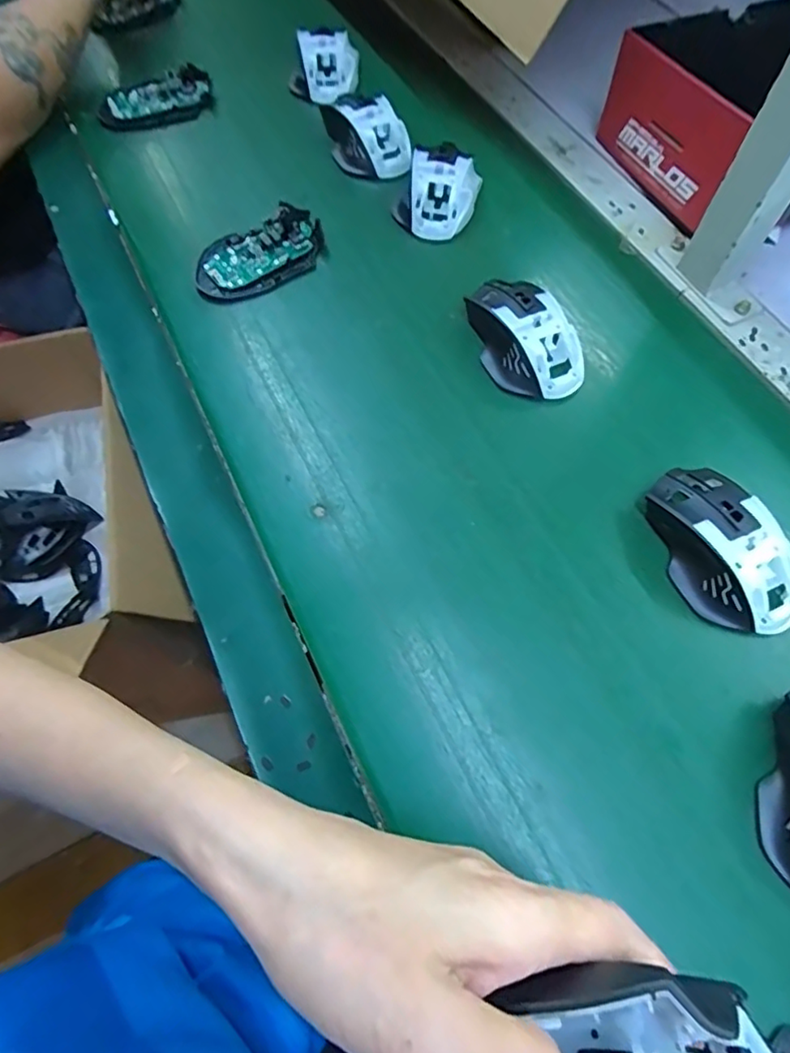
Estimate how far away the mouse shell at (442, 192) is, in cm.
49.3
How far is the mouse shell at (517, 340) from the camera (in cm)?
42.6
